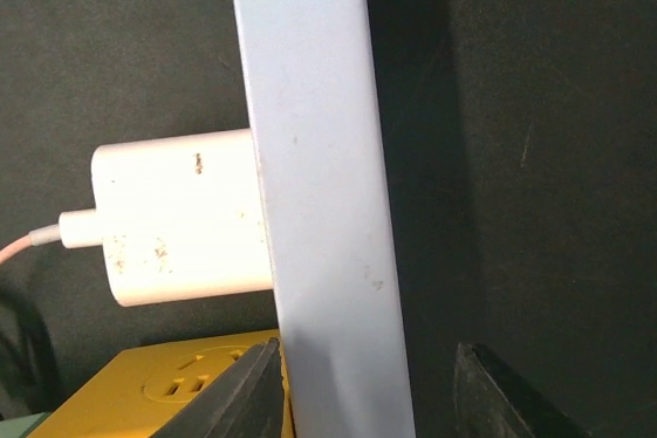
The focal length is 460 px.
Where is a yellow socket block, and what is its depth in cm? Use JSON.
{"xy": [148, 382], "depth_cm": 12.0}
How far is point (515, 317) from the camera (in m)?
0.150
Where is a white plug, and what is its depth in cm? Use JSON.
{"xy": [177, 223], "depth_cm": 11.3}
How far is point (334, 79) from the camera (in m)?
0.086
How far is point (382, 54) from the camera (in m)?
0.135
